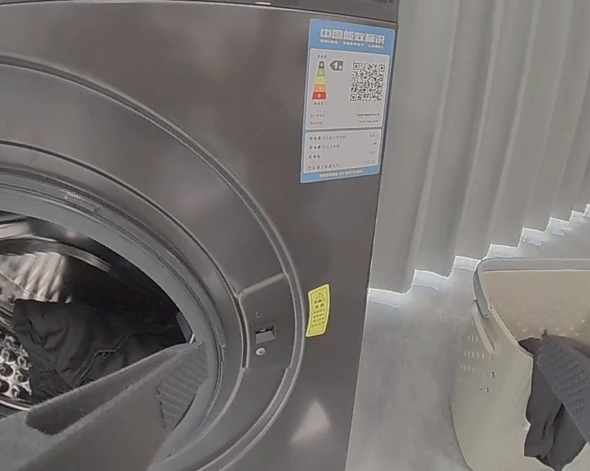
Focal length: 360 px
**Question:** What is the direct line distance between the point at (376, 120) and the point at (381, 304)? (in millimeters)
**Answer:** about 877 millimeters

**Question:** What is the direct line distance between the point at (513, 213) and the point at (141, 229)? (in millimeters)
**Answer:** about 1316 millimeters

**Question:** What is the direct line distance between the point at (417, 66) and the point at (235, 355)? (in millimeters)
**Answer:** about 730 millimeters

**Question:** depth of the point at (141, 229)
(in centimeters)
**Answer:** about 22.9 centimeters

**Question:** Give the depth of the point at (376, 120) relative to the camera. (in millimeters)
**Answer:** about 245 millimeters

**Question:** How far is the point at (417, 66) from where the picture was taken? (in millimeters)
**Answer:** about 737 millimeters

